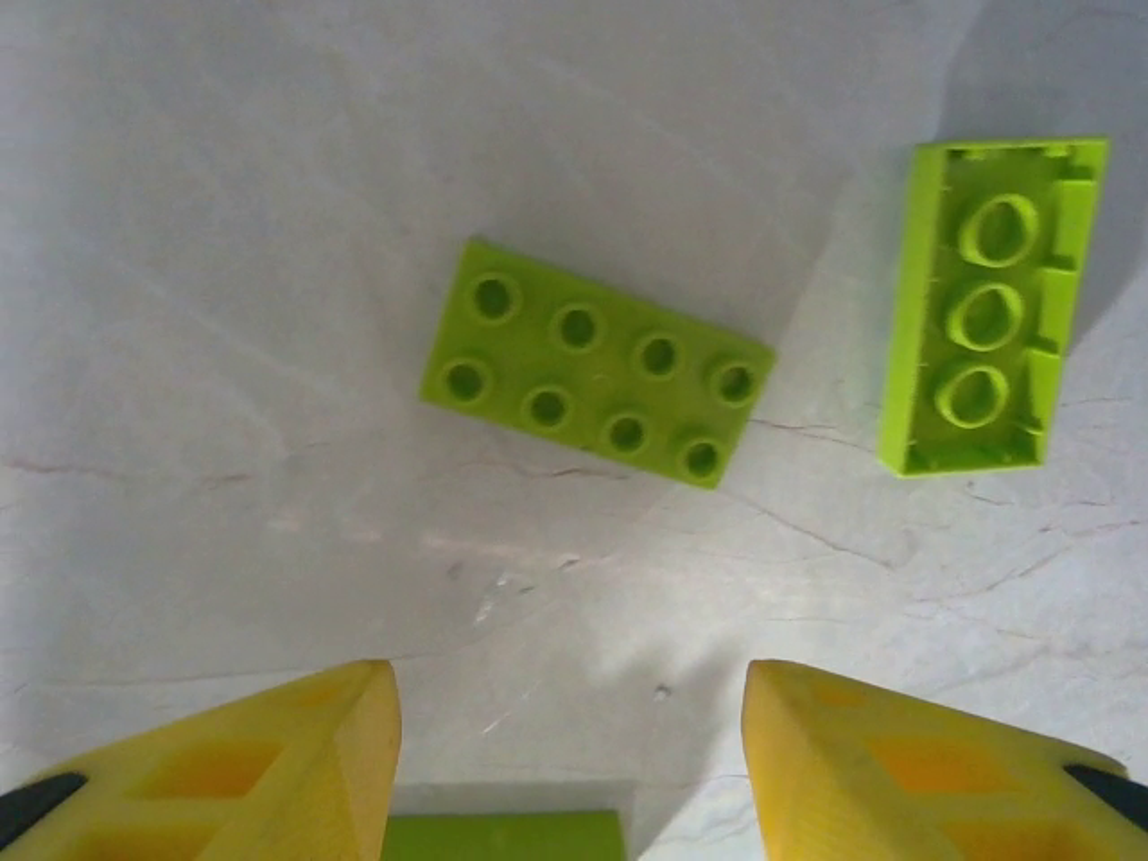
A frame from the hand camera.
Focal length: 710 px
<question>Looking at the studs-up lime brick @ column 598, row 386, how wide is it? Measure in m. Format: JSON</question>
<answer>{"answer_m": 0.031}</answer>
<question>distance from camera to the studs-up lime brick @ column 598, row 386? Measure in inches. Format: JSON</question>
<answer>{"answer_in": 5.3}</answer>
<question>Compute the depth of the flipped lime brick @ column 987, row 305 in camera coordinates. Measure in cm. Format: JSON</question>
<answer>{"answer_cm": 13.7}</answer>
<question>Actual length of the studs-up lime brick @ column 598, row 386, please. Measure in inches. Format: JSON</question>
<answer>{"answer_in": 2.4}</answer>
